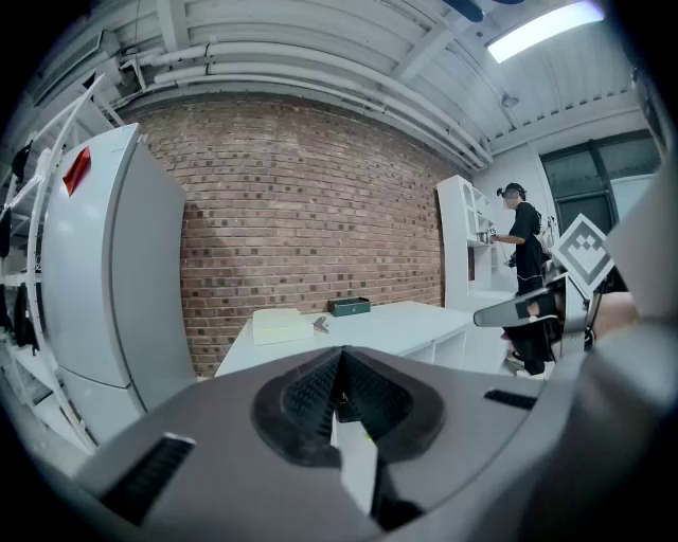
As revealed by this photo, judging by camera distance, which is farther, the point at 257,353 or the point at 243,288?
the point at 243,288

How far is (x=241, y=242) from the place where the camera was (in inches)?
33.77

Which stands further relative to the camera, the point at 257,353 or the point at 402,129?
the point at 402,129

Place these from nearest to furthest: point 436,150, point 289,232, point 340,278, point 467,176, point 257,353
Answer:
1. point 257,353
2. point 289,232
3. point 340,278
4. point 436,150
5. point 467,176

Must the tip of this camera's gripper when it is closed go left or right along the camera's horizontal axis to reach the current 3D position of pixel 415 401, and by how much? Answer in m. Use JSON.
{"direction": "right", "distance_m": 0.020}

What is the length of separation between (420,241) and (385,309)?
776 mm

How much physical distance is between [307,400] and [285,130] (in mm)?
1457

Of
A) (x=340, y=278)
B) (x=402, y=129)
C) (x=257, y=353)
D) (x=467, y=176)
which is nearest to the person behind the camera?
(x=257, y=353)

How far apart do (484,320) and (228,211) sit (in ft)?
3.815

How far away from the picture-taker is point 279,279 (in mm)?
946

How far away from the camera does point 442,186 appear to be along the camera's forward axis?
1426mm

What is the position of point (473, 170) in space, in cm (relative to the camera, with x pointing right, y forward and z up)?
(223.8, 199.0, 168.4)

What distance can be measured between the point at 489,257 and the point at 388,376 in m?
2.495

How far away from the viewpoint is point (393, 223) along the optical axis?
1.292m

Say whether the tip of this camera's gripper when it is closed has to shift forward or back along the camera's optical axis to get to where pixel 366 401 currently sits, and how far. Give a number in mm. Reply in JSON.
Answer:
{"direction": "back", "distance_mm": 32}

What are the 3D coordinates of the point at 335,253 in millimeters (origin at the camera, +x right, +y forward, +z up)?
(-35, 1090, 115)

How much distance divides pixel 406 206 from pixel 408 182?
0.281 m

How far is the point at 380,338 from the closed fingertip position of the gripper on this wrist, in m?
0.586

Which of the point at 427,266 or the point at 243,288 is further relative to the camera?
the point at 427,266

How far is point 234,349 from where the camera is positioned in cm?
48.6

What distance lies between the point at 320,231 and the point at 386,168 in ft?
2.896

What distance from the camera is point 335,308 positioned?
933mm

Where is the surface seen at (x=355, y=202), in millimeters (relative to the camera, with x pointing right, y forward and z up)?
(113, 1151, 510)

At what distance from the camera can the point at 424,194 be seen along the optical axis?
1.471m

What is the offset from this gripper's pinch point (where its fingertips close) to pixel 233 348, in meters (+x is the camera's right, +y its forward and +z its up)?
(-0.402, 0.384, -0.237)

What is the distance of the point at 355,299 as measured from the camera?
112.7 cm

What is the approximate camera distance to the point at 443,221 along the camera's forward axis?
146.7 cm
